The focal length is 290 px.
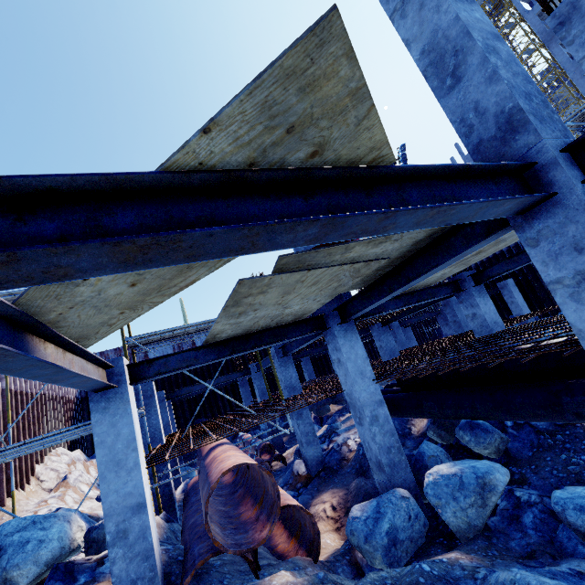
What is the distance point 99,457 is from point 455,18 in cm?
776

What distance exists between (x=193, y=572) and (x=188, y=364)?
3.28 metres

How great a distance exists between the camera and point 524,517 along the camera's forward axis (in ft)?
15.2

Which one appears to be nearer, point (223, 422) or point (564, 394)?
point (564, 394)

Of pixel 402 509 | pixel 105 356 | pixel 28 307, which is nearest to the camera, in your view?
pixel 28 307

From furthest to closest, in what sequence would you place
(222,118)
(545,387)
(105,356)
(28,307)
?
(105,356)
(545,387)
(28,307)
(222,118)

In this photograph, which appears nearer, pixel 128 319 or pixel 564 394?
pixel 128 319

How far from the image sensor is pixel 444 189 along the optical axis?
2.45 m

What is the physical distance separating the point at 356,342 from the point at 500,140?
492 centimetres

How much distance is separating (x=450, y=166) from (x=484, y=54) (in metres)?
1.80

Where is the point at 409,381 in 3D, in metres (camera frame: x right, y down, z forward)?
(3.35, 2.56, 8.40)

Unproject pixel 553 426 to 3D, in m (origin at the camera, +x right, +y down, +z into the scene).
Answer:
(5.48, 2.81, 6.14)

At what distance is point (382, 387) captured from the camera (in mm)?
20891

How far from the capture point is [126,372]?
5.46 meters

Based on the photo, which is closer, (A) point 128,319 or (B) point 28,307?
(B) point 28,307

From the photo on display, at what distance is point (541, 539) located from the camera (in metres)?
4.25

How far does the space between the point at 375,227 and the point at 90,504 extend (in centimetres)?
1696

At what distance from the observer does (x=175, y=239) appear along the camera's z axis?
1.43 meters

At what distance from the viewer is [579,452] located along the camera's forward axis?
5.40 m

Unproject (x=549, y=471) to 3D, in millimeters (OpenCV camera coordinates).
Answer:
(4776, 3317, 5430)

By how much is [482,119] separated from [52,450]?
71.1 ft

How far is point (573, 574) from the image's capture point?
3234 mm

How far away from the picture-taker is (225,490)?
8.18 metres
